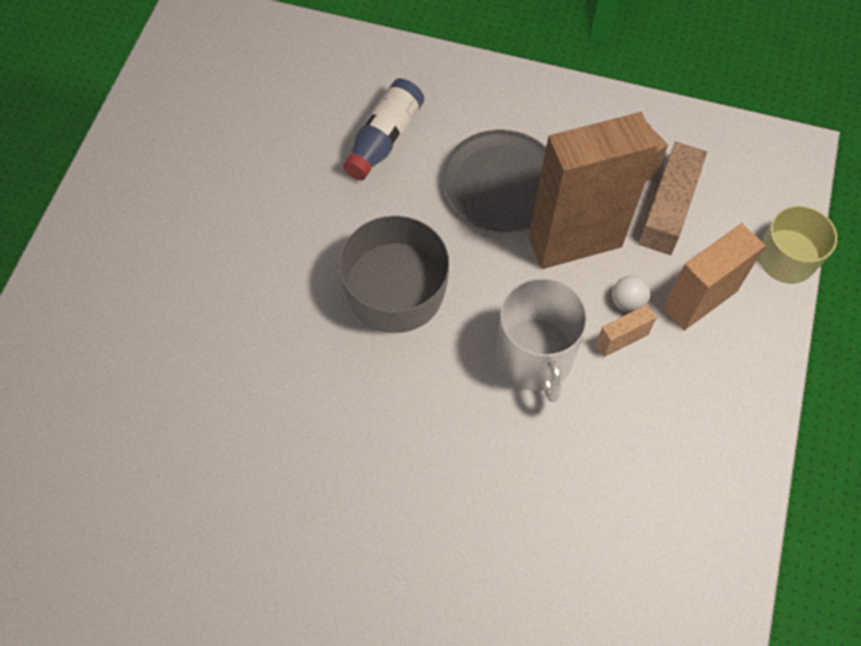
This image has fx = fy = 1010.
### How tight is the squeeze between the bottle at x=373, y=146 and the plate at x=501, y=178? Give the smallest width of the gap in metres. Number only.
0.06

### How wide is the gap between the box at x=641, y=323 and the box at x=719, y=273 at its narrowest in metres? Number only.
0.03

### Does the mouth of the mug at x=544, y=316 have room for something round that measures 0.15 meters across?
no

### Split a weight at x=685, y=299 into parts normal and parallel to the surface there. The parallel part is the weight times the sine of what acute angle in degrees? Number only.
90

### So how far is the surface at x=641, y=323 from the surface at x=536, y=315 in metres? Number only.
0.11

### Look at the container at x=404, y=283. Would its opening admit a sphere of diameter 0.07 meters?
yes

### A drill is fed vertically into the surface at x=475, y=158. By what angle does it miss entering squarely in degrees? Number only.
2

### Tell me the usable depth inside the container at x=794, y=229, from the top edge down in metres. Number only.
0.05

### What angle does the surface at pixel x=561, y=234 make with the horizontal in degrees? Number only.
90

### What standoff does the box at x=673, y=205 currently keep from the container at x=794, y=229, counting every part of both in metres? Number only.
0.09

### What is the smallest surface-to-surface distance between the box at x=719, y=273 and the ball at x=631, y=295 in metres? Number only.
0.02

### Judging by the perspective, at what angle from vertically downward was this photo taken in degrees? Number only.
26

